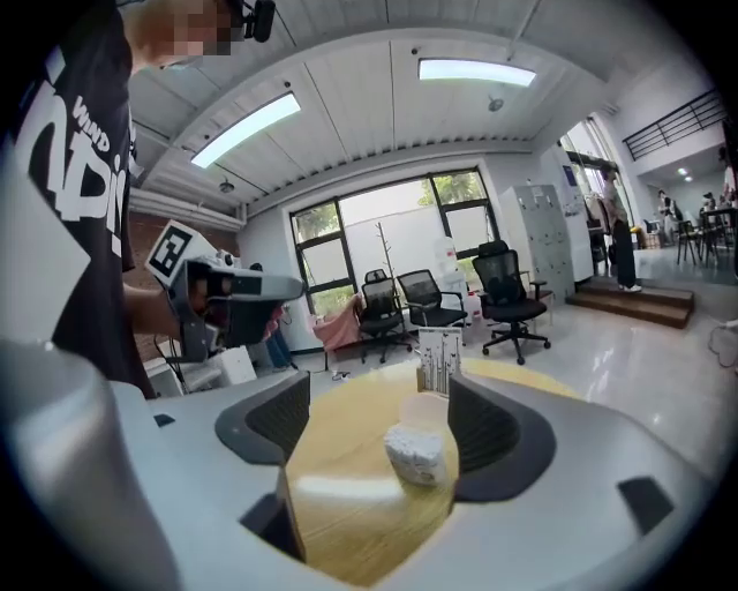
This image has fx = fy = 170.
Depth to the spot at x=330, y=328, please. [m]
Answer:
2.10 m
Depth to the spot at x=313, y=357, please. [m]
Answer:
2.65 m
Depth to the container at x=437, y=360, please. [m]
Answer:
0.32 m
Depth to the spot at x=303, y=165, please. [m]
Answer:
2.22 m
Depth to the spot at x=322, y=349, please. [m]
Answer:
2.82 m
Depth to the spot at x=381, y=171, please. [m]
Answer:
2.50 m
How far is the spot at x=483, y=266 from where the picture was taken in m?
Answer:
1.76 m
